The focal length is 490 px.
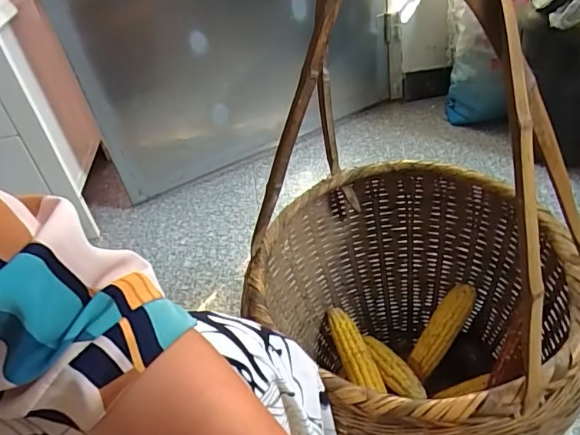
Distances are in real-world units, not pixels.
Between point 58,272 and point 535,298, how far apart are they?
1.071 feet

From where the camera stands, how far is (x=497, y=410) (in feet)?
1.299

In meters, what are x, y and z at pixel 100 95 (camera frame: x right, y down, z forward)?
(-0.384, -0.249, 1.047)

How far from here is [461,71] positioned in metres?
1.318

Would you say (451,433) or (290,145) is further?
(290,145)

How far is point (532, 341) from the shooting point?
379 millimetres

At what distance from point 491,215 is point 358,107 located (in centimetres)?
83.4

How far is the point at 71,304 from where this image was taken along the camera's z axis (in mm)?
260

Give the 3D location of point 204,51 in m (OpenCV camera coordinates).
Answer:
(-0.185, -0.362, 1.100)

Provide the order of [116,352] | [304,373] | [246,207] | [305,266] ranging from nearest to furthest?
[116,352], [304,373], [305,266], [246,207]

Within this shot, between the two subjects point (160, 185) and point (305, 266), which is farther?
point (160, 185)

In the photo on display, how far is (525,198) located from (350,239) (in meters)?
0.442

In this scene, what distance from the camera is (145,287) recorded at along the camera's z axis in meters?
0.285

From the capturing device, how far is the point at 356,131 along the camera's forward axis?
137.3 cm

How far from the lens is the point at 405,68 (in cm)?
147.3

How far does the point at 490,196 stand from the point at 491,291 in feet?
0.518

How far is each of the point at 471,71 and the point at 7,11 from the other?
3.424 ft

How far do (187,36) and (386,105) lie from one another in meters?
0.640

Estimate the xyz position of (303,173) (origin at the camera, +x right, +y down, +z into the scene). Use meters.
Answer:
(0.037, -0.114, 1.275)

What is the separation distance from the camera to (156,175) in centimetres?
121.1

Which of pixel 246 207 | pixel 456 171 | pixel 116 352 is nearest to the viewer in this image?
pixel 116 352

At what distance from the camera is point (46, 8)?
0.942 metres

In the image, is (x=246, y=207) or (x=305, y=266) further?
(x=246, y=207)
